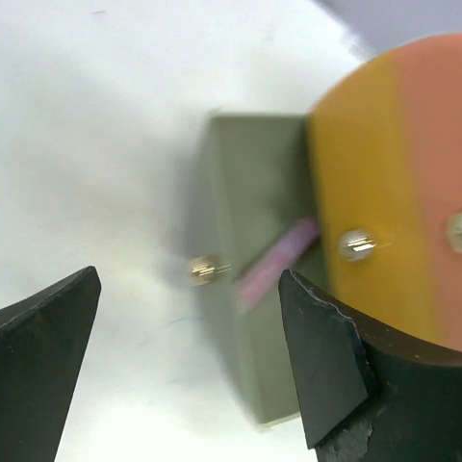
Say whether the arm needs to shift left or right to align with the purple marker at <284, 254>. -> right
